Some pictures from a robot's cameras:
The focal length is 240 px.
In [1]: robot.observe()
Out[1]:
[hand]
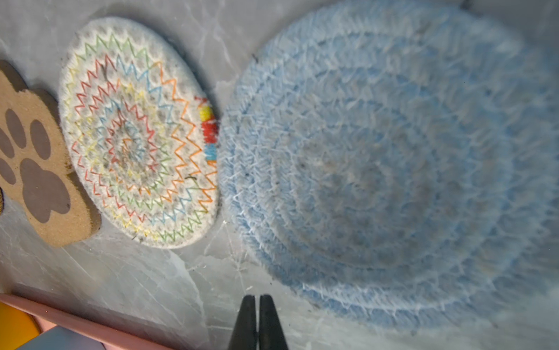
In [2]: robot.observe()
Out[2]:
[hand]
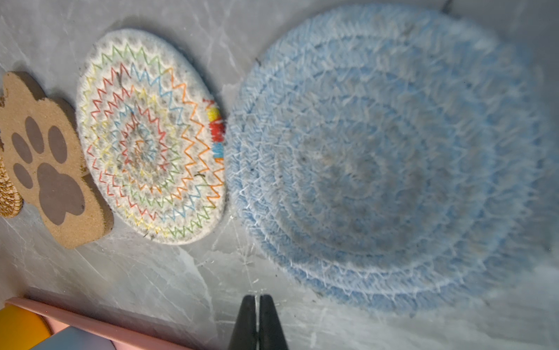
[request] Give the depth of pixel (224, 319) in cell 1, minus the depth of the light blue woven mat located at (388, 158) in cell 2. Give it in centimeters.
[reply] 5.7 cm
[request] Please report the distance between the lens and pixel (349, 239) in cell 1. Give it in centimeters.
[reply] ~8.8 cm
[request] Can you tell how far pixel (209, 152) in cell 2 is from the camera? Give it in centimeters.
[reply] ~10.7 cm
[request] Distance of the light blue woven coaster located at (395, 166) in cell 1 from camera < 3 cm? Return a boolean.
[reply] false
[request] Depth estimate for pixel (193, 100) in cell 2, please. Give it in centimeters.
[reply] ~10.0 cm
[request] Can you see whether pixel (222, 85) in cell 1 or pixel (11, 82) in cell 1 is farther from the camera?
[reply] pixel (11, 82) in cell 1
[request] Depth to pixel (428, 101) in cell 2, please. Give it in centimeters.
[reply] ~7.3 cm
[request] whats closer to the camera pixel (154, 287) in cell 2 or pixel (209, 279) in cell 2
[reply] pixel (209, 279) in cell 2
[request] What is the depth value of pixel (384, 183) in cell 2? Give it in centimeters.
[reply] ~8.4 cm
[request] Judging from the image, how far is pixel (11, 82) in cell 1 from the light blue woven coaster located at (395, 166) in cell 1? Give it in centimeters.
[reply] ~20.8 cm
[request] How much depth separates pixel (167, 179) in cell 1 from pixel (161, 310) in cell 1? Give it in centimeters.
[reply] ~4.9 cm
